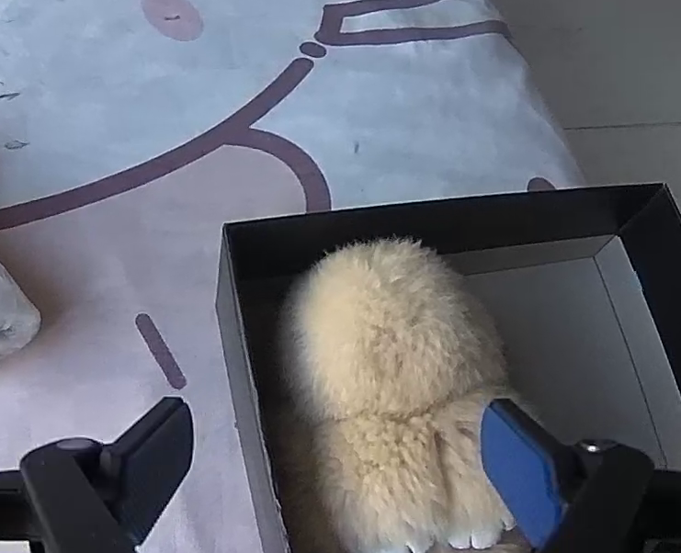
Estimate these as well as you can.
Looking at this photo, would you say pixel (443, 154) is nearer to the camera than pixel (553, 8)?
Yes.

Order pixel (334, 140) and pixel (421, 402) by distance to the camera: which is closest? Use a full sentence.
Looking at pixel (334, 140) and pixel (421, 402), what sits nearer the lens is pixel (421, 402).

Pixel (187, 208) closer than pixel (393, 92)?
Yes.

How far does pixel (592, 291) lie from the point of view of this shot? Use a full sentence.
In camera coordinates, pixel (592, 291) has a depth of 33.2 centimetres.

Checking: how far is pixel (334, 140) from pixel (592, 291)? Use a full sentence.
Between pixel (334, 140) and pixel (592, 291), the distance is 15.2 centimetres.

Estimate, in the real 3D scene, the distance from pixel (443, 154) to pixel (553, 8). Use a full sentence.
Measured point to point, pixel (443, 154) and pixel (553, 8) are 47.6 centimetres apart.

